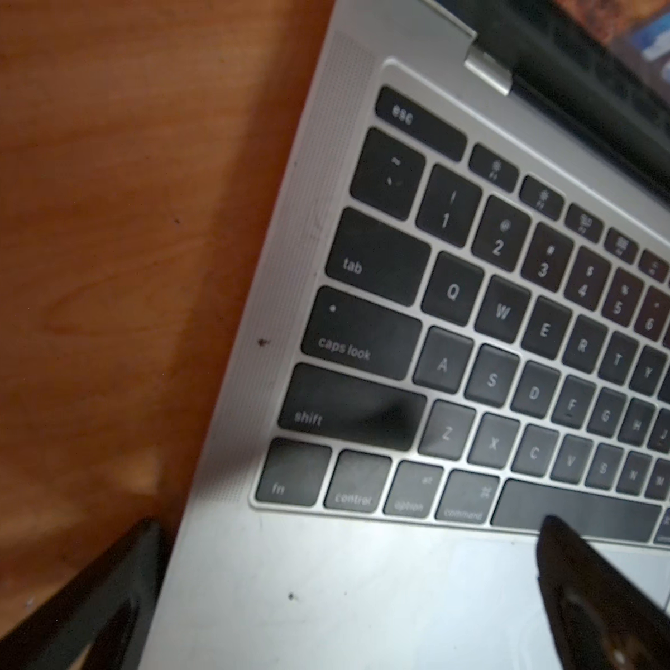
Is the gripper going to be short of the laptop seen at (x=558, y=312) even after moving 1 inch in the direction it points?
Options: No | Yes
Yes
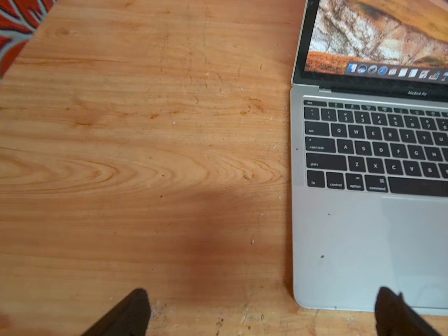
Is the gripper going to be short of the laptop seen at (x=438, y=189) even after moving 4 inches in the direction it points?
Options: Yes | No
Yes
